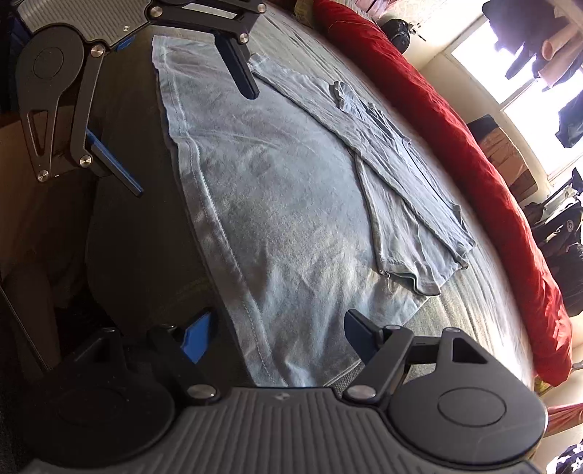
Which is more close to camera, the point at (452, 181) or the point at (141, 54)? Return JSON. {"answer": "point at (141, 54)"}
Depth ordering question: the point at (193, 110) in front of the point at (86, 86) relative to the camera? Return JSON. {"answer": false}
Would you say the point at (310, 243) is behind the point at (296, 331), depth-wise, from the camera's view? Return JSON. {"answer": true}
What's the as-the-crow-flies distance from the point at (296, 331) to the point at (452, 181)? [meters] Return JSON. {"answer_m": 0.749}
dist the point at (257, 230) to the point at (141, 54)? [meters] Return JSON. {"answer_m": 0.259}
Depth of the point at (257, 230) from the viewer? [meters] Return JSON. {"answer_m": 0.176}
